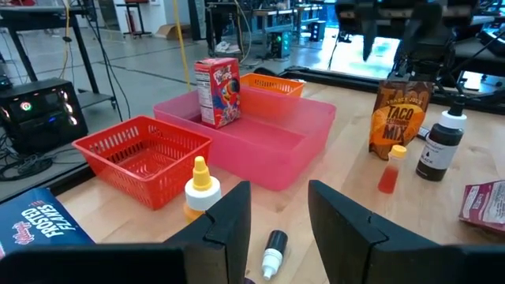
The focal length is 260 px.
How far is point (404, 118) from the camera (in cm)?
38.0
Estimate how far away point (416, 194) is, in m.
0.333
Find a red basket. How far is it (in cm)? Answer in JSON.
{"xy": [140, 153], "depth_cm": 40.5}
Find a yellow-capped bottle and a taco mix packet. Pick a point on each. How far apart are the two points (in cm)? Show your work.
Yellow-capped bottle: at (202, 188), depth: about 18.9 cm
Taco mix packet: at (402, 101), depth: about 37.1 cm
Difference across the image: about 27.3 cm
Depth difference = 37.1 - 18.9 = 18.2 cm
Straight-line distance = sqrt(difference across the image^2 + depth difference^2) = sqrt(27.3^2 + 18.2^2) = 32.8 cm
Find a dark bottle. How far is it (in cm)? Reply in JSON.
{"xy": [444, 137], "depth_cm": 32.5}
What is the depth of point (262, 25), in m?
4.684
